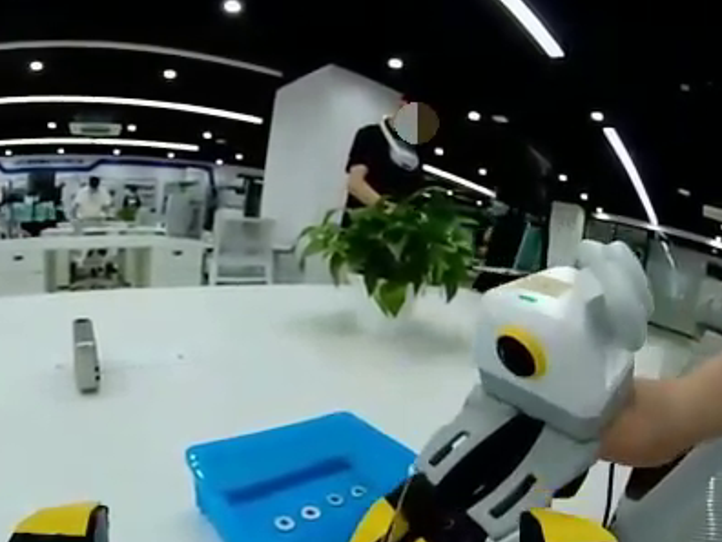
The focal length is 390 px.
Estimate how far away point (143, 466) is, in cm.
31.8
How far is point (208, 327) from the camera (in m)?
0.76
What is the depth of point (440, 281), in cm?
75.5
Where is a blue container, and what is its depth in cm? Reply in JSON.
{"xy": [287, 493], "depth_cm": 31.0}
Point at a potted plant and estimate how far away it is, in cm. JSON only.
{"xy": [403, 247], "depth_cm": 70.7}
